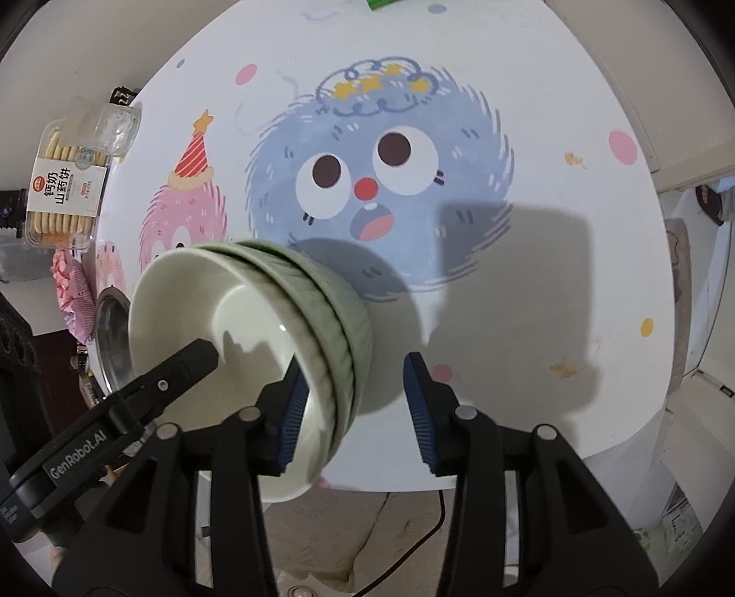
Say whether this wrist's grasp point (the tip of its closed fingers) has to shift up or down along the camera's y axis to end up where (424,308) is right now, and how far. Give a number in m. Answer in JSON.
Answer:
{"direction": "up", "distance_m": 0.025}

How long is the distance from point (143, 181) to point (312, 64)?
0.793 ft

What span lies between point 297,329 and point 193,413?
110mm

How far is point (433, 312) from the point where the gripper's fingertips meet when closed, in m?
0.057

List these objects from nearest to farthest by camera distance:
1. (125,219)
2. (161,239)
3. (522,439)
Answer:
(522,439) → (161,239) → (125,219)

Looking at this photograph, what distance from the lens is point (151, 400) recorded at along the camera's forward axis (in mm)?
93

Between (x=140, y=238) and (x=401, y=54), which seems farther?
(x=140, y=238)

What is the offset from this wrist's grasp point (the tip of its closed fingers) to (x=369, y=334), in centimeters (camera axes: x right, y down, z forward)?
(0.7, -1.0, 3.0)

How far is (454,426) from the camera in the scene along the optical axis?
2.85 inches

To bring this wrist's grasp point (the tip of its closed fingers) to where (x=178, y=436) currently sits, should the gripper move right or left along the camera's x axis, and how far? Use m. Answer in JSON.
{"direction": "left", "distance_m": 0.052}

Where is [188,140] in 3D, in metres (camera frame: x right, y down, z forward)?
(-0.167, -0.148, 0.217)

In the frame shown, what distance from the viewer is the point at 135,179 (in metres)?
0.259

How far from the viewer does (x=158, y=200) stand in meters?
0.239

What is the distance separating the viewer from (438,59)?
5.37 inches

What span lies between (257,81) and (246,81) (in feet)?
0.047

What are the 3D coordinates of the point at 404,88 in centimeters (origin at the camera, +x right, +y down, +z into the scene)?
(3.2, -12.9, 14.8)

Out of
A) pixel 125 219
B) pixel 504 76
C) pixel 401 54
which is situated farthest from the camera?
pixel 125 219

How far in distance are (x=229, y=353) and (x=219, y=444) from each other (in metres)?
0.122

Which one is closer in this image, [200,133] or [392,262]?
[392,262]

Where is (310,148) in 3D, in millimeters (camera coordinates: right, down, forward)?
(-30, -95, 174)

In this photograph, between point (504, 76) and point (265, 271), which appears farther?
point (504, 76)

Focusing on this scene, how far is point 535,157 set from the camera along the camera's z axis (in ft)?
0.417

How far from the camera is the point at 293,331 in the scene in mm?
94

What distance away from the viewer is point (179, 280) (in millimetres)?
130

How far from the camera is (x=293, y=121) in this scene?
17.6cm

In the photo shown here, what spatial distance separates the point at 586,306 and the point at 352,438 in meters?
0.181

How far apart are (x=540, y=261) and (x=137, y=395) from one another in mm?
211
